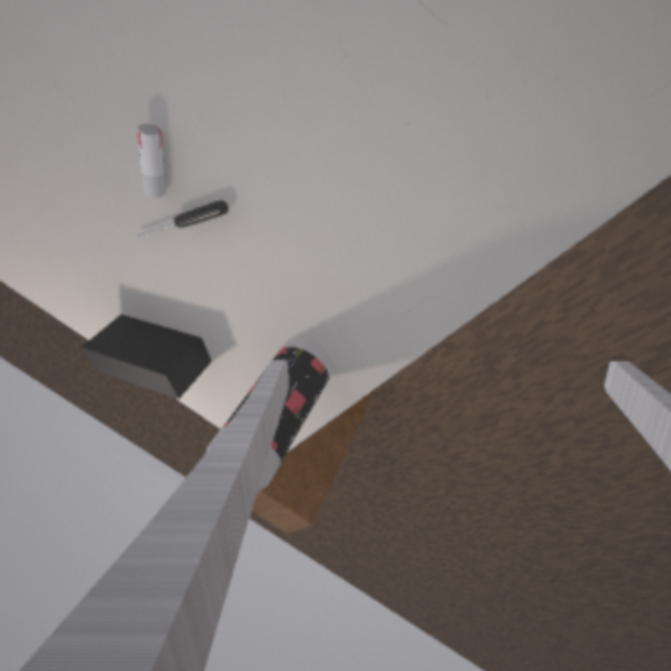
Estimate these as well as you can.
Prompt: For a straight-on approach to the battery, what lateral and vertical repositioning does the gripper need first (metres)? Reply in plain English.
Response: Correction is 0.214 m to the left and 0.036 m up.

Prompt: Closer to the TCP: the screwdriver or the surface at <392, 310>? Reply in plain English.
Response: That would be the surface at <392, 310>.

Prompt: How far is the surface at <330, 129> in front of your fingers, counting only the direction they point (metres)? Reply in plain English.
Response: It's 0.232 m.

